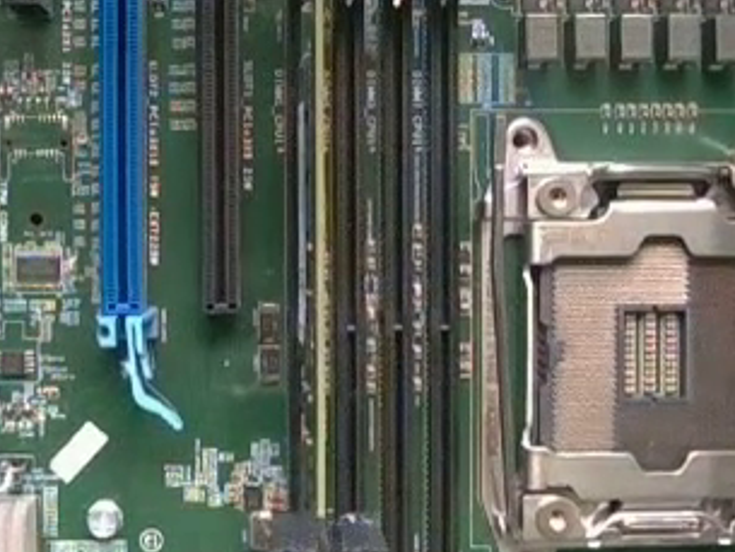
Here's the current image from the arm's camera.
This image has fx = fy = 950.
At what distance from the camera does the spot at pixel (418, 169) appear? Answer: 21.1 centimetres.
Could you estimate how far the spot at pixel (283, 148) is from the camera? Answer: 20.8 centimetres.
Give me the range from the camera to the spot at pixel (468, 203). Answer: 21.5 centimetres.
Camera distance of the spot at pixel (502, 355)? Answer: 20.8 centimetres.
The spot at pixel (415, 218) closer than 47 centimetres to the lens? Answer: Yes.
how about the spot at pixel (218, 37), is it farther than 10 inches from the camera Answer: No.
